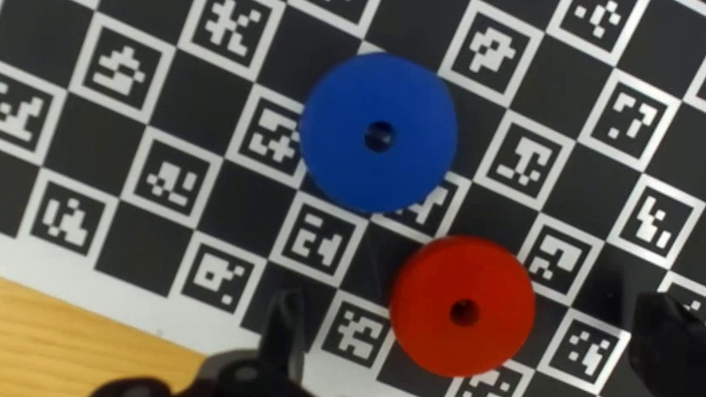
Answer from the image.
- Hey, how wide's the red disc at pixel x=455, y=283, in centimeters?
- 3.6 centimeters
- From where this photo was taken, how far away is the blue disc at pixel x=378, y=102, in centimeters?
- 14.3 centimeters
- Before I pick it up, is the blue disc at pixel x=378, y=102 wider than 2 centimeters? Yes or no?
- yes
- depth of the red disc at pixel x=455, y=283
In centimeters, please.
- 15.3 centimeters
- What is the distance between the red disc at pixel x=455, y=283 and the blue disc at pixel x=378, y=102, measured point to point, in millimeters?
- 48 millimeters
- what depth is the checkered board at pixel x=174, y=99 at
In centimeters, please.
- 15.1 centimeters
